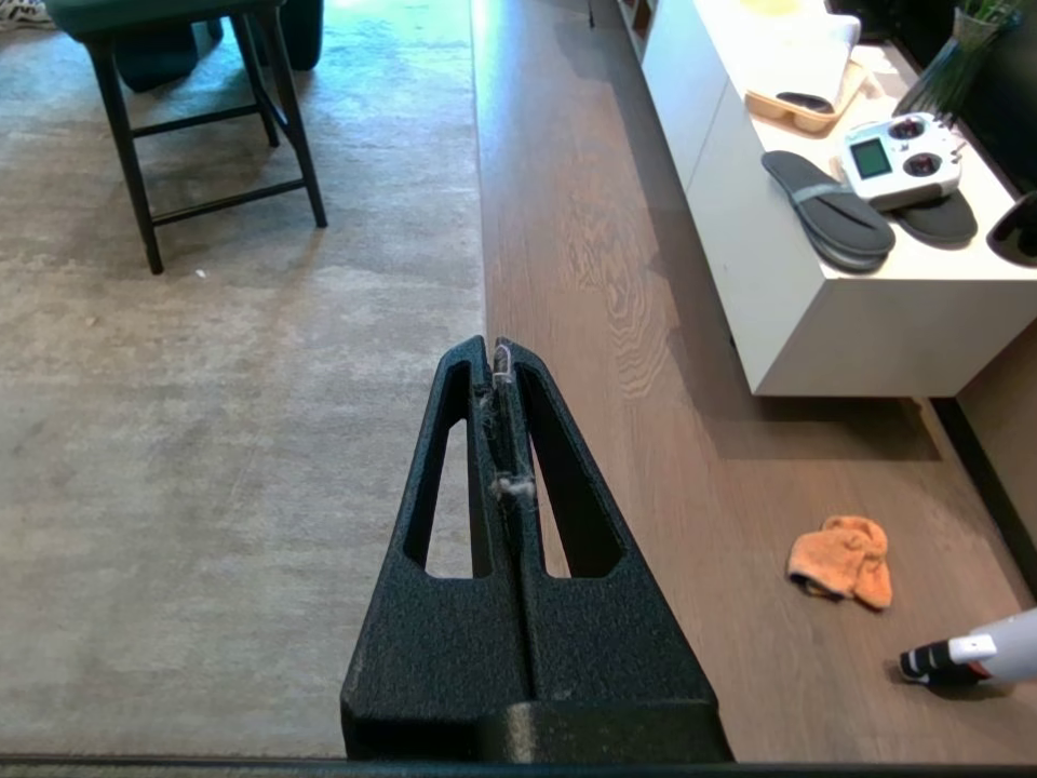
Would swinging the camera right bring the fluffy orange cloth seen at <839, 568> closer to the middle of the image?

yes

If this photo were rotated 90 degrees counterclockwise, would the fluffy orange cloth seen at <839, 568> end up nearer the top or bottom?

top

